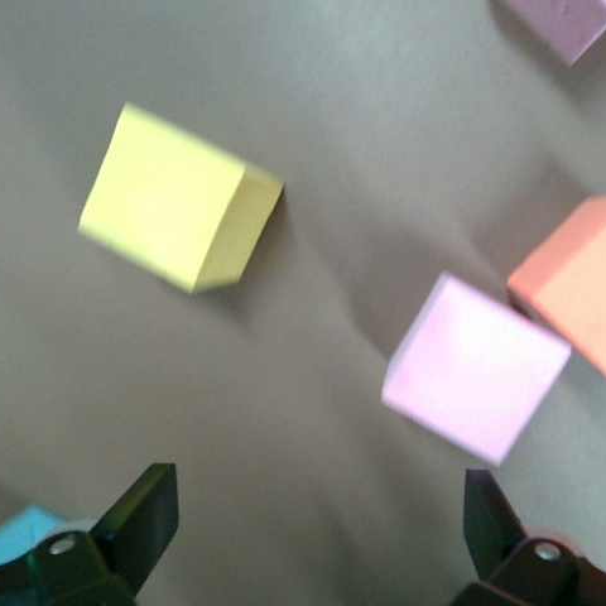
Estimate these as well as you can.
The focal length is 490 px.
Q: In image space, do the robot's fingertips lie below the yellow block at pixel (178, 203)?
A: Yes.
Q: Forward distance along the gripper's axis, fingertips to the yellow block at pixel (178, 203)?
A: The approach depth from the fingertips to the yellow block at pixel (178, 203) is about 2.5 inches.
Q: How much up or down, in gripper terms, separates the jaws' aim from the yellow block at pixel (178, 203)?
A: In the gripper frame, the vertical correction needed to align with the yellow block at pixel (178, 203) is 4.1 inches up.
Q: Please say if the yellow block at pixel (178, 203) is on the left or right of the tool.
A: The yellow block at pixel (178, 203) lies to the gripper's left.
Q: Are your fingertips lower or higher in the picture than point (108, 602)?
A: The fingertips are higher in the picture.
